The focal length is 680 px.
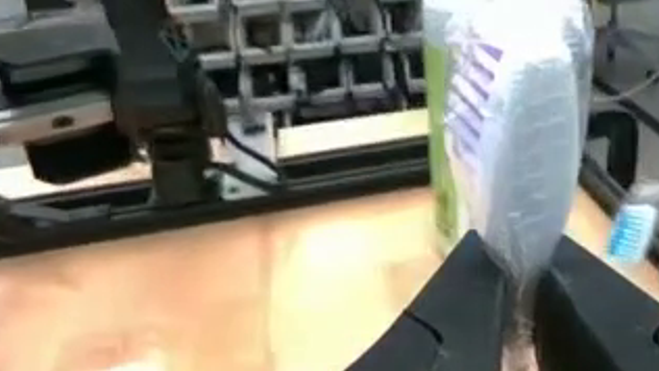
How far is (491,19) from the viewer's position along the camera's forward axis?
0.087m

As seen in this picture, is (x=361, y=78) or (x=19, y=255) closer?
(x=19, y=255)

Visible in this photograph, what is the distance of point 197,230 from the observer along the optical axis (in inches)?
25.05

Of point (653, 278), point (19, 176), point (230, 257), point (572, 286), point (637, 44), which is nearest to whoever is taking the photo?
point (572, 286)

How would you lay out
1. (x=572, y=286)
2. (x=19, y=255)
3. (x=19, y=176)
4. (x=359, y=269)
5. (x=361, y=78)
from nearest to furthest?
(x=572, y=286) < (x=359, y=269) < (x=19, y=255) < (x=19, y=176) < (x=361, y=78)

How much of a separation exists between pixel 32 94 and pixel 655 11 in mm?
3937

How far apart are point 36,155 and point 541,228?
0.631 feet

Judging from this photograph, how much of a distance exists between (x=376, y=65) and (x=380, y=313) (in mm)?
1839

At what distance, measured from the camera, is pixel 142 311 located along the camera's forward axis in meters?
0.545

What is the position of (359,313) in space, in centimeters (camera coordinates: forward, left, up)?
(50.7, -2.4, -9.4)

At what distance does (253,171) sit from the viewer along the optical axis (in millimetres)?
661

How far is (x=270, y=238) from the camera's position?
0.610 meters

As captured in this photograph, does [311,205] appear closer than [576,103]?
No

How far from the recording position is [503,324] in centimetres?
7.7

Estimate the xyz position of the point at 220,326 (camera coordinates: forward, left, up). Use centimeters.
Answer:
(51.7, 7.6, -10.1)

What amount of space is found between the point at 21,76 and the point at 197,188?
0.439m

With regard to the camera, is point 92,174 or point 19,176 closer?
point 92,174

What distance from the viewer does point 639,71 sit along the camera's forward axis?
2.906 metres

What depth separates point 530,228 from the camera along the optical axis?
0.086 meters

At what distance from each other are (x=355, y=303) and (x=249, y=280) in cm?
9.3

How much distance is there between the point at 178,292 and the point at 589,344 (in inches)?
20.28

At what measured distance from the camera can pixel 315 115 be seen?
2281 millimetres

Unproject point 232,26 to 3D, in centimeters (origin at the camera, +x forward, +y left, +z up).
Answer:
(215.2, 29.1, 49.8)
